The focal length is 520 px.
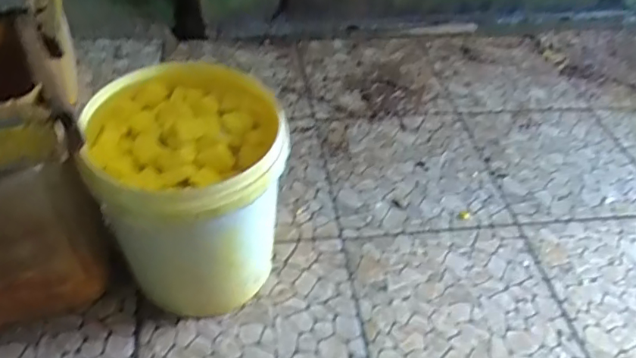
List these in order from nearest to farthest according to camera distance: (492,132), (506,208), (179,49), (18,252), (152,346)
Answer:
1. (18,252)
2. (152,346)
3. (506,208)
4. (492,132)
5. (179,49)

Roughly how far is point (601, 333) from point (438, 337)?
1.019 ft

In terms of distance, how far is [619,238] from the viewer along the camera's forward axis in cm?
112.6

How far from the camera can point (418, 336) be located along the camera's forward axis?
0.936 meters

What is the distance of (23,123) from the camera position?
0.624 meters

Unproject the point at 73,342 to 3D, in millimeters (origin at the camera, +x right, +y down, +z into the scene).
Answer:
(-419, 280, 886)

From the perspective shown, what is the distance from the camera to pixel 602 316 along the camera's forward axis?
0.990 m

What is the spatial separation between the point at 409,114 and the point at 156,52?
2.320 feet

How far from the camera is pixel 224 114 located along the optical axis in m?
0.889

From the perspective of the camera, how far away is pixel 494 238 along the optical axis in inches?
43.51

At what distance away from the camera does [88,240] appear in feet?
2.915

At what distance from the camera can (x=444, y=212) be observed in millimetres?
1151

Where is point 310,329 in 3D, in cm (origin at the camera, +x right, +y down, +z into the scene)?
(-1.3, 27.1, 93.0)

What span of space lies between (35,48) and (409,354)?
771mm

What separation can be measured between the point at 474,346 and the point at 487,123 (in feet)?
2.194

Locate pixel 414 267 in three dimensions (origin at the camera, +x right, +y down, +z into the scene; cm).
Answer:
(19.5, 17.8, 104.1)

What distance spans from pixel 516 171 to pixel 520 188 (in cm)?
5.8

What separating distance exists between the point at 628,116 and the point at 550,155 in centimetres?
32.4

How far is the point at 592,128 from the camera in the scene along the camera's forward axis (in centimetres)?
138.4

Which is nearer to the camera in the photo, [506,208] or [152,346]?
[152,346]

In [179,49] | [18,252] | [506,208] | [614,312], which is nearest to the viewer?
[18,252]

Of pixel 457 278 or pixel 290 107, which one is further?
pixel 290 107

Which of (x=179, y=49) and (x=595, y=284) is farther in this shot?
(x=179, y=49)
